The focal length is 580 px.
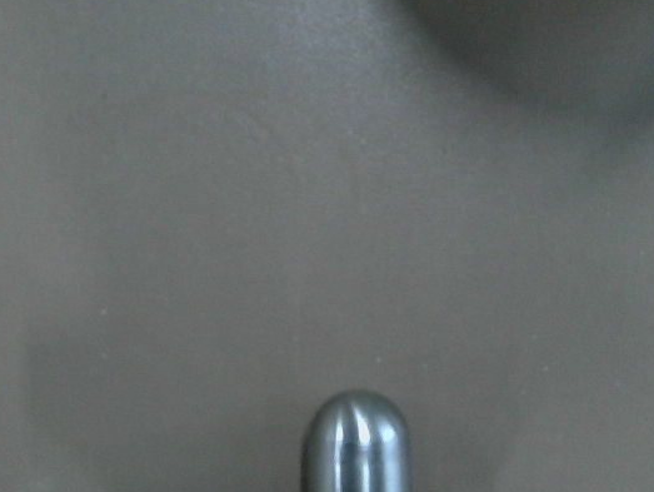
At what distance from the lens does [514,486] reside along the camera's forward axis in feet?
0.51

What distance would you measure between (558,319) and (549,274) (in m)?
0.01

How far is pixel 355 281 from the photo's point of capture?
6.02 inches

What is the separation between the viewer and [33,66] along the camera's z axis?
0.15 meters

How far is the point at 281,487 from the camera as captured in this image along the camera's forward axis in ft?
0.50

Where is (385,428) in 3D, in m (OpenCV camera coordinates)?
(0.014, 0.045, 0.144)

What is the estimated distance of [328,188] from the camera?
0.499 ft

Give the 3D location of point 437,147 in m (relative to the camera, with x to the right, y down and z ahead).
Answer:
(0.029, -0.026, 0.153)

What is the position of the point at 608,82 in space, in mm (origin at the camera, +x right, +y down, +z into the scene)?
(74, -43, 155)

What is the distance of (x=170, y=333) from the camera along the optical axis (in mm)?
151

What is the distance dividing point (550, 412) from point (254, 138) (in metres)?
0.11

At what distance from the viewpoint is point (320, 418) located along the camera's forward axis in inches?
5.84

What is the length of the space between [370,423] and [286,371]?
0.03 meters

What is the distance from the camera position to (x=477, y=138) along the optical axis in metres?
0.15

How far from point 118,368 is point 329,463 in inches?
2.36

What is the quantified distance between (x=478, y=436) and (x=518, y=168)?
72 mm

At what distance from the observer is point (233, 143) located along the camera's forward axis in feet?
0.49

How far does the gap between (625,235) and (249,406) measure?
11.0 cm
